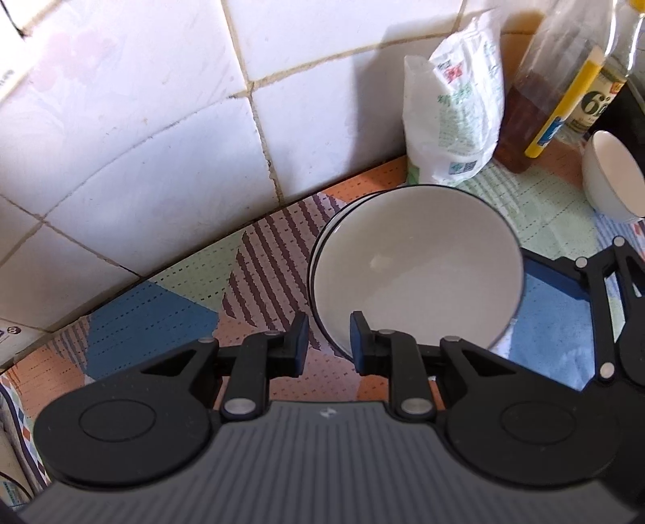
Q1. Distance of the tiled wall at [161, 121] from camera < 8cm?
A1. no

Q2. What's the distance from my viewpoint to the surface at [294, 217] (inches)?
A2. Roughly 9.4in.

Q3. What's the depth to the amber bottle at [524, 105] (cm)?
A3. Depth: 19.2cm.

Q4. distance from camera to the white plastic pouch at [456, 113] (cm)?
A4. About 14.7cm.

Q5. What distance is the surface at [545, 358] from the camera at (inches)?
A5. It's 7.8in away.

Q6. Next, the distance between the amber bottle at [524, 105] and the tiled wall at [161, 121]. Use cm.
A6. 26.9cm

